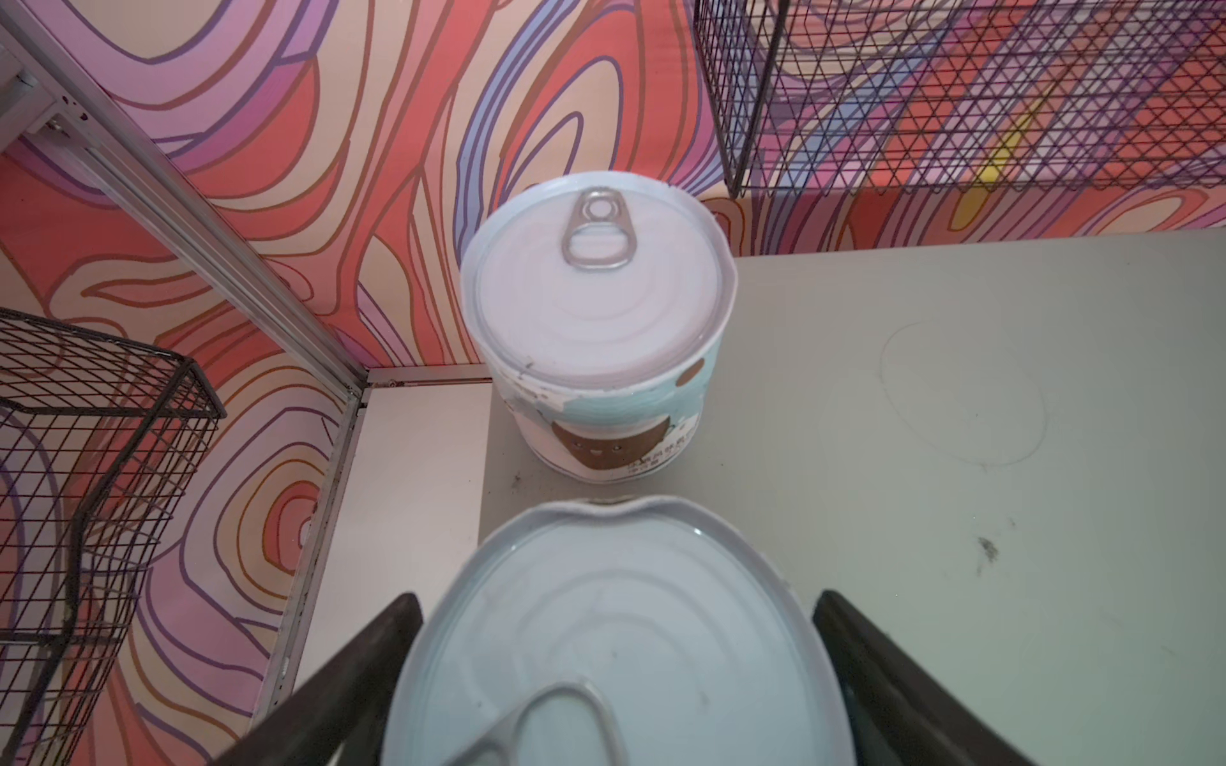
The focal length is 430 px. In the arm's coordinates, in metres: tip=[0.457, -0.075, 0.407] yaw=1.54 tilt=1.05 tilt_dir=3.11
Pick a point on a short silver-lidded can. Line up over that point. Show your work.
Short silver-lidded can: at (610, 656)
Going straight down, the gripper lands at: (613, 623)
Offset right in the image ~ -0.001 m
Offset up in the image ~ -0.007 m
Image right, in the arm's axes = (cos(yaw), sin(yaw)) = (cos(1.54), sin(1.54)) = (0.031, 1.000)
Image up, in the arm's axes = (-sin(yaw), cos(yaw)) = (-1.000, 0.031)
Move = offset right * image right + offset up * image up = -0.001 * (0.031, 1.000) + (-0.007) * (-1.000, 0.031) = (0.007, -0.001) m
New position = tip + move = (0.457, -0.075) + (0.007, -0.001) = (0.464, -0.076) m
Distance to move = sqrt(0.007**2 + (-0.001)**2) = 0.007 m
Already lined up (within 0.02 m)? 0.007 < 0.02, so yes
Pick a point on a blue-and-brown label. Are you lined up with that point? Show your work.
Blue-and-brown label: at (613, 442)
Going straight down, the gripper lands at: (613, 623)
Offset right in the image ~ 0.001 m
Offset up in the image ~ 0.044 m
Image right, in the arm's axes = (cos(yaw), sin(yaw)) = (cos(1.54), sin(1.54)) = (0.031, 1.000)
Image up, in the arm's axes = (-sin(yaw), cos(yaw)) = (-1.000, 0.031)
Move = offset right * image right + offset up * image up = 0.001 * (0.031, 1.000) + 0.044 * (-1.000, 0.031) = (-0.044, 0.002) m
New position = tip + move = (0.457, -0.075) + (-0.044, 0.002) = (0.413, -0.073) m
Distance to move = sqrt((-0.044)**2 + 0.002**2) = 0.044 m
Lined up (within 0.02 m)? 0.044 >= 0.02, so no
